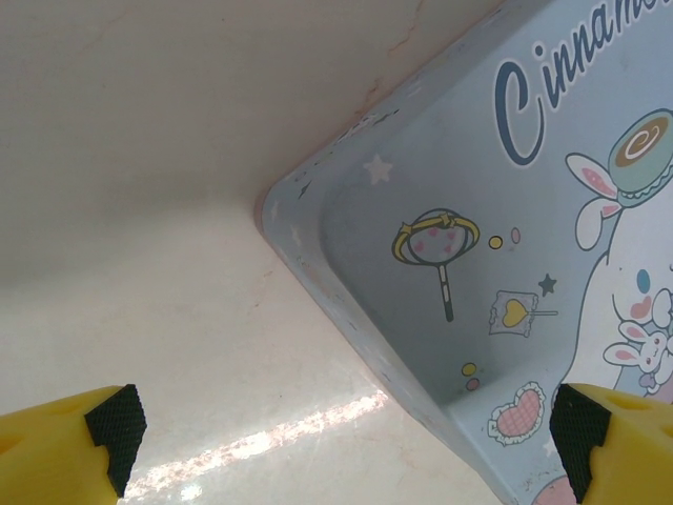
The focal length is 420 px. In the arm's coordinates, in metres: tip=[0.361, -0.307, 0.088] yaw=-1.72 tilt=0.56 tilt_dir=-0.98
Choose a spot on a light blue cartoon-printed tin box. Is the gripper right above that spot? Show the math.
Light blue cartoon-printed tin box: at (480, 234)
Spot straight below the gripper: (267, 332)
Error right in the image ≈ 0.031 m
Error up in the image ≈ 0.038 m
Image right, in the arm's axes = (cos(yaw), sin(yaw)) = (cos(-1.72), sin(-1.72)) = (-0.149, -0.989)
Image up, in the arm's axes = (-sin(yaw), cos(yaw)) = (0.989, -0.149)
Move = error right · image right + error up · image up = 0.031 · (-0.149, -0.989) + 0.038 · (0.989, -0.149) = (0.033, -0.036) m
Goal = tip + move = (0.361, -0.307) + (0.033, -0.036) = (0.394, -0.343) m
Distance to move = √(0.033² + (-0.036)²) = 0.049 m
Lined up (within 0.02 m)? 0.049 ≥ 0.02, so no
